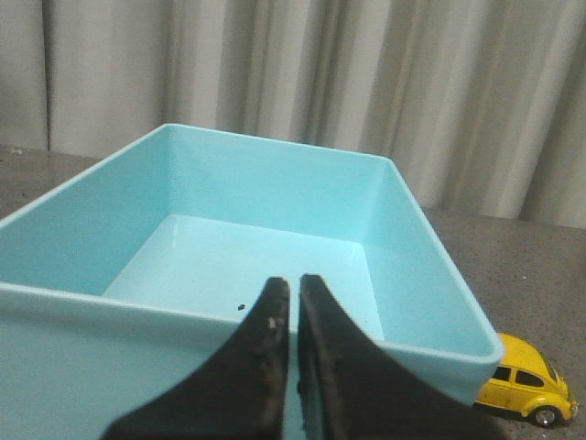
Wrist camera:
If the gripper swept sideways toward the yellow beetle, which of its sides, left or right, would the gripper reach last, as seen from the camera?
Right
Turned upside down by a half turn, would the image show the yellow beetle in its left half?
Yes
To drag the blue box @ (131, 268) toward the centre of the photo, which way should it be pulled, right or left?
Right
